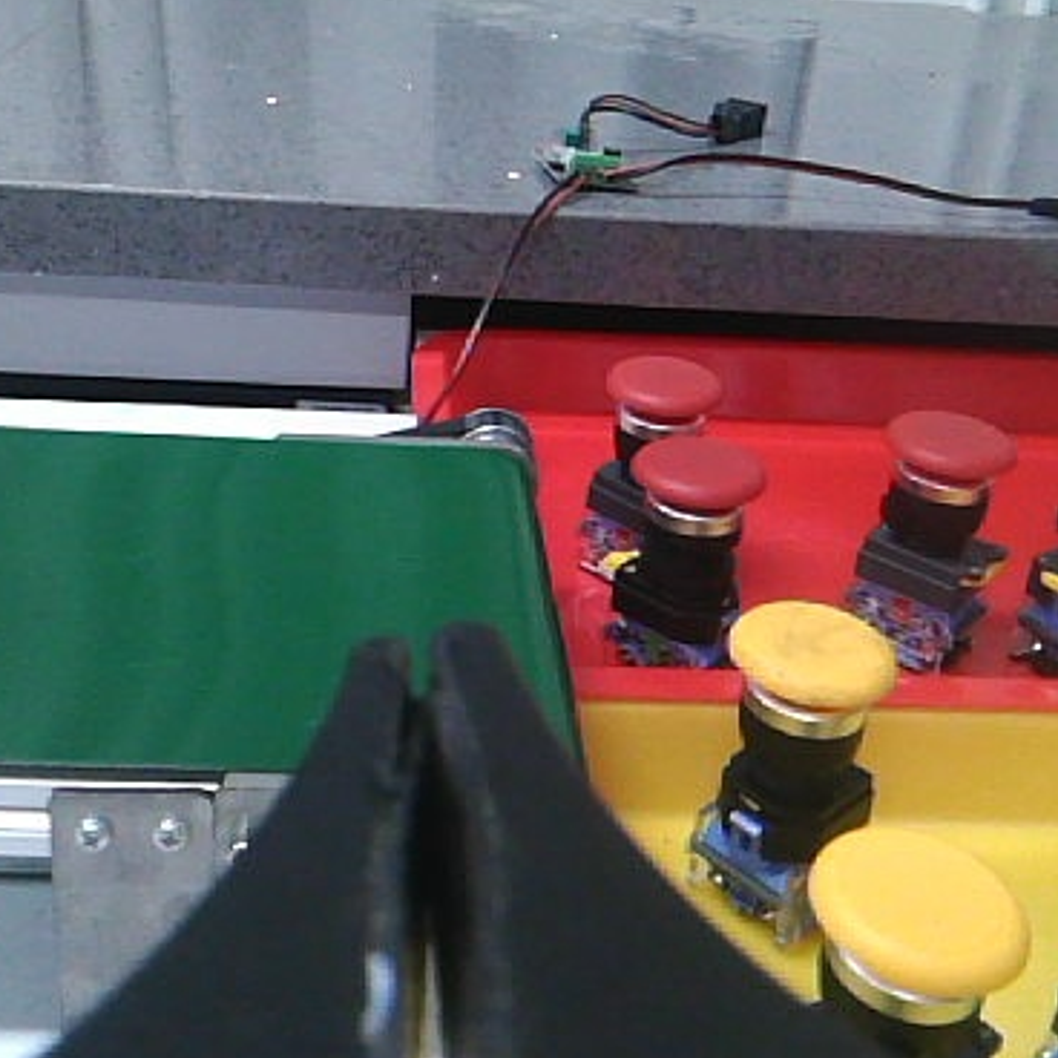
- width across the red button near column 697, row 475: 3.6cm
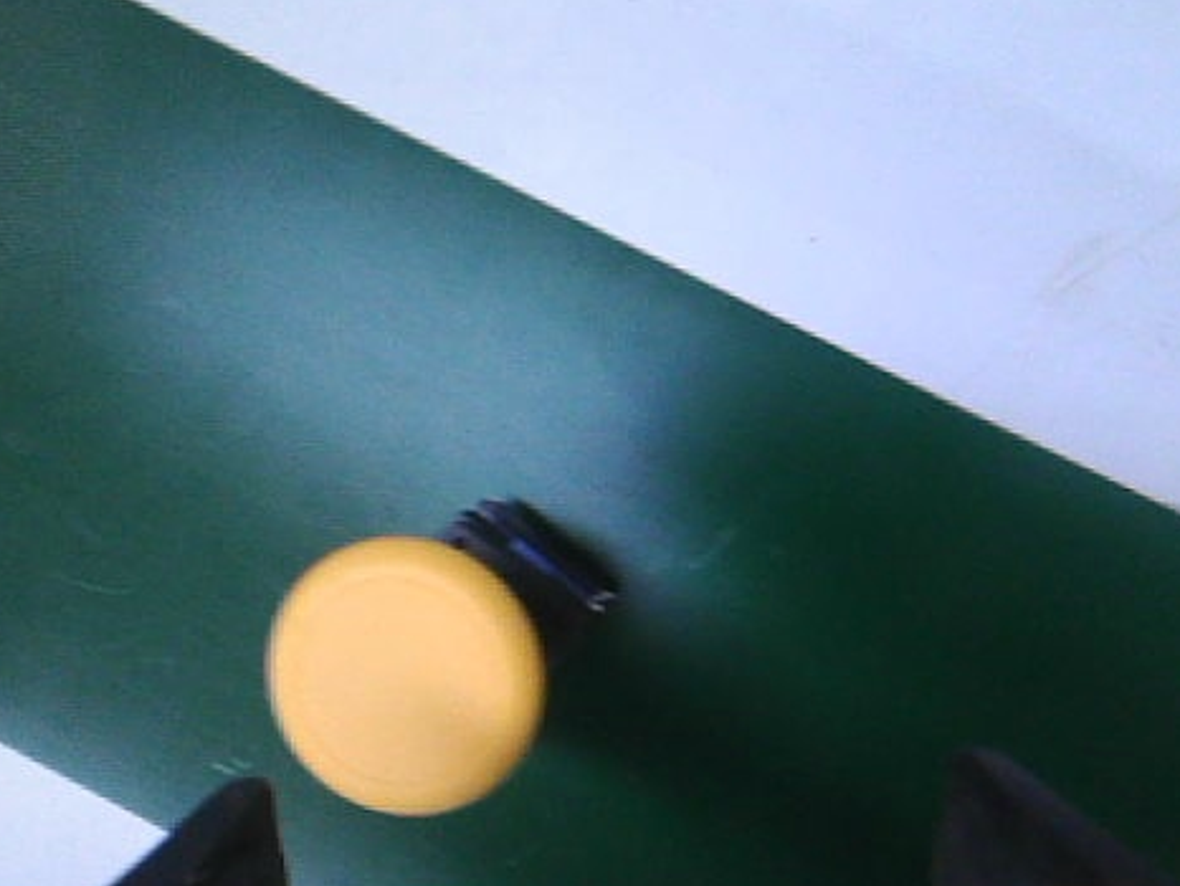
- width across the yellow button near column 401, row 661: 3.7cm
